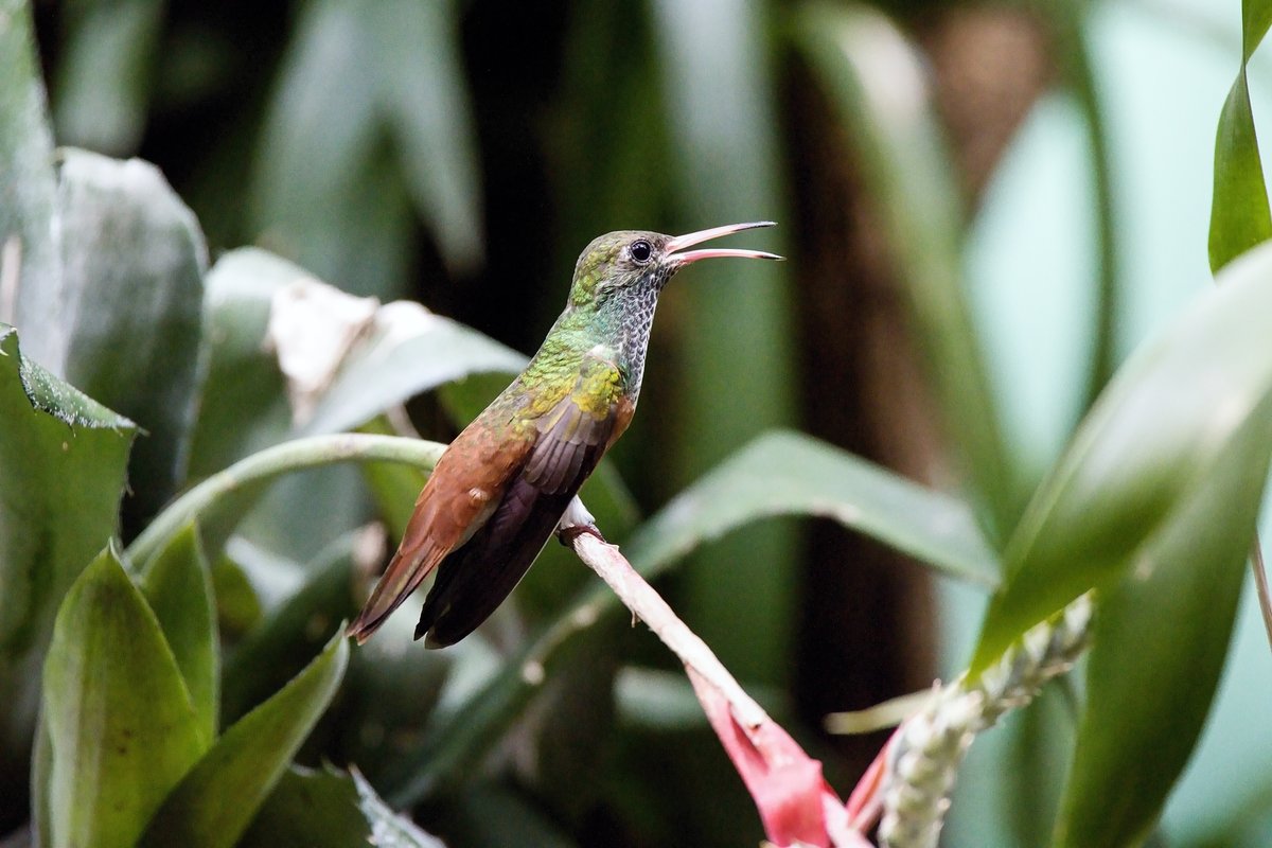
Need depth of the broad green leaf at pixel (134, 311) from the camera.
(A) 16.8 cm (B) 36.9 cm
(B)
Which is the far one, the green leaf at pixel (672, 540) or the hummingbird?
(A) the hummingbird (B) the green leaf
(B)
Between the broad green leaf at pixel (134, 311) and the green stem at pixel (274, 470), how far is it?
(A) 8.6 cm (B) 4.7 cm (C) 15.7 cm
(A)
